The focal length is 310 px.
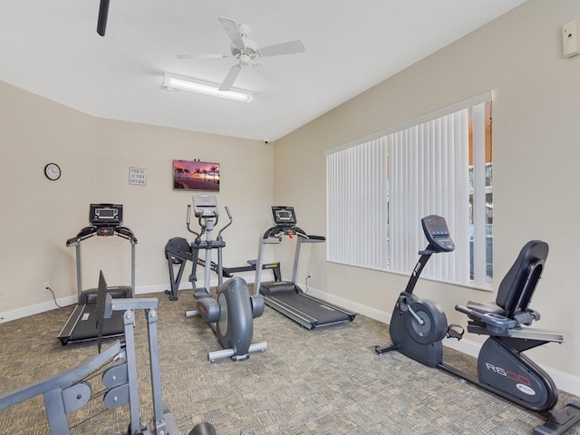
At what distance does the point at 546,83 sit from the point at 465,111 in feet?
2.17

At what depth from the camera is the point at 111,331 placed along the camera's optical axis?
3275mm

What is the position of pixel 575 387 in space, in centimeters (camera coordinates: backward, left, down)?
(-223, -205, 122)

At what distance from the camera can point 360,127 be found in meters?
4.22

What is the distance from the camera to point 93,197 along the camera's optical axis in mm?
5082

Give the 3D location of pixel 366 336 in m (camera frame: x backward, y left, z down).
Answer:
(-3.36, -0.83, 1.29)

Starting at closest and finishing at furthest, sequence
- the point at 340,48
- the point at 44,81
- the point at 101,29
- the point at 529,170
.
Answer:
the point at 101,29 < the point at 529,170 < the point at 340,48 < the point at 44,81

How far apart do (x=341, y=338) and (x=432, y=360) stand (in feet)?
3.17

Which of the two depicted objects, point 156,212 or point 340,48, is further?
point 156,212

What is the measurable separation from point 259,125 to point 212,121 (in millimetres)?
811

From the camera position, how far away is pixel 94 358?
49.0 inches

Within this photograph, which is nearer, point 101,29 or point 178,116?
point 101,29

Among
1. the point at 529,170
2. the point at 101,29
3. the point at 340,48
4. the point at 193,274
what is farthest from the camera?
the point at 193,274

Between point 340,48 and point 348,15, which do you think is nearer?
point 348,15

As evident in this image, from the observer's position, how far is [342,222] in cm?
462

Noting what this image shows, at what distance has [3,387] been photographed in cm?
237

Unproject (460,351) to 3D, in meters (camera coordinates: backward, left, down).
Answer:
(-2.97, -1.63, 1.27)

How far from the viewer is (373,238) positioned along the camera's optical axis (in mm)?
4043

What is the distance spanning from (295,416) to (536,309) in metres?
2.03

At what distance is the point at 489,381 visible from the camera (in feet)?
7.28

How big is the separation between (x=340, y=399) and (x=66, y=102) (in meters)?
5.15

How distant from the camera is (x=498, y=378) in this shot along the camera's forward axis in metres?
2.16

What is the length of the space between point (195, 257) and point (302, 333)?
2.07 m
